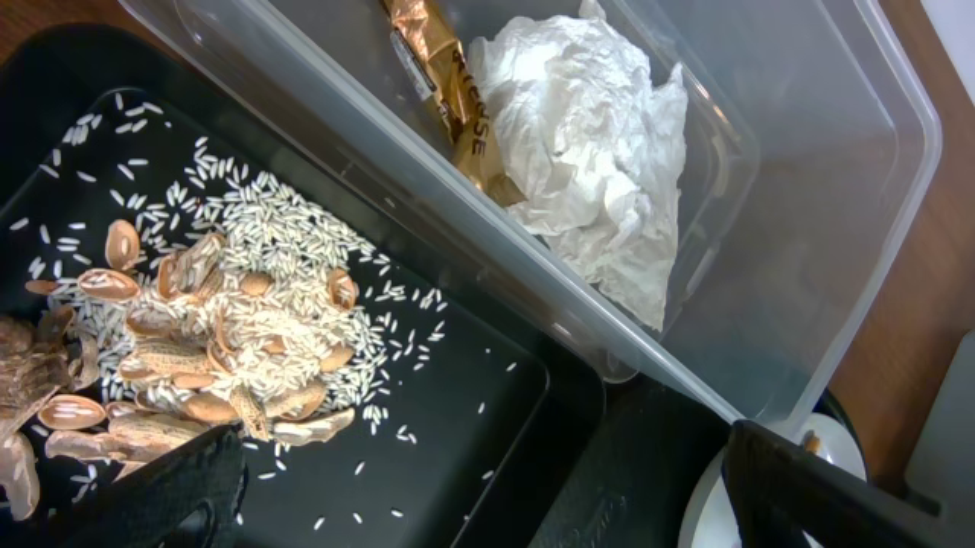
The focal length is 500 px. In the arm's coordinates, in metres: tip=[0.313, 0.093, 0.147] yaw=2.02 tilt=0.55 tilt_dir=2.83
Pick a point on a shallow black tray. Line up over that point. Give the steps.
Shallow black tray: pixel (79, 63)
Where the gripper would land: (359, 324)
Gap right in the image ≈ -0.099 m
Gap up in the image ≈ 0.102 m
Image right, in the arm's axes = (cos(yaw), sin(yaw)) = (cos(2.02), sin(2.02)) = (-0.434, 0.901)
Image up, in the arm's axes = (-sin(yaw), cos(yaw)) = (-0.901, -0.434)
Move = gap right × image right + gap up × image up = -0.099 × (-0.434, 0.901) + 0.102 × (-0.901, -0.434) = (-0.049, -0.133) m
Target = tip + move = (0.313, 0.093) + (-0.049, -0.133) = (0.264, -0.040) m
Length of the move = √((-0.049)² + (-0.133)²) = 0.142 m
Lined up before the move (within 0.02 m)? 0.142 ≥ 0.02, so no
